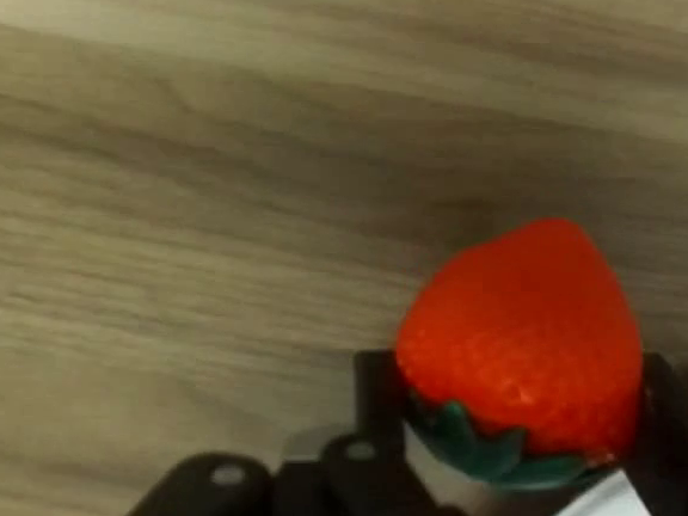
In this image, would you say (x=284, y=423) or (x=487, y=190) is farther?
(x=284, y=423)

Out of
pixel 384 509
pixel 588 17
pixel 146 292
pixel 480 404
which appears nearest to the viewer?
pixel 384 509

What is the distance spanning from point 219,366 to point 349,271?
0.039 m

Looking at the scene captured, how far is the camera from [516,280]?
5.85 inches

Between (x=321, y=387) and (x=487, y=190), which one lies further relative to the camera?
(x=321, y=387)

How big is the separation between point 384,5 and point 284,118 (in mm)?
30

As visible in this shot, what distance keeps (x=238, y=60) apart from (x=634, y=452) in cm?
10.6

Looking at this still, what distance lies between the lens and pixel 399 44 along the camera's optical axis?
172 mm

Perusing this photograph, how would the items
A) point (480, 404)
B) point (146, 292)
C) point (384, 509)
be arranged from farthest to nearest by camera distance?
point (146, 292) → point (480, 404) → point (384, 509)

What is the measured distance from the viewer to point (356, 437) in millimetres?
127

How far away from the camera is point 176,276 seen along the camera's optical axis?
19.4 centimetres

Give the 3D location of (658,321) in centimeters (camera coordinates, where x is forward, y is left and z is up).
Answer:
(19.5, -7.0, -1.4)

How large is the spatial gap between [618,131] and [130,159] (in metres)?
0.100

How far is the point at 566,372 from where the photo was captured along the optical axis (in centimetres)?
14.3

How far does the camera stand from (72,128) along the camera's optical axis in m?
0.182

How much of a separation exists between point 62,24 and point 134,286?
57 mm

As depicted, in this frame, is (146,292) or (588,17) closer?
(588,17)

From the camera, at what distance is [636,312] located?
194 mm

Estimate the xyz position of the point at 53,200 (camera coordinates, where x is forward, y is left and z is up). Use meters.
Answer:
(0.188, 0.062, 0.012)

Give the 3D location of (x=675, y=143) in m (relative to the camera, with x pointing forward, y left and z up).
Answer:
(0.178, -0.067, 0.023)

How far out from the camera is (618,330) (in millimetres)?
150

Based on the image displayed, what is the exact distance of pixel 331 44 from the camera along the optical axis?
173 millimetres

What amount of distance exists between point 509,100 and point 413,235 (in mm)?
34
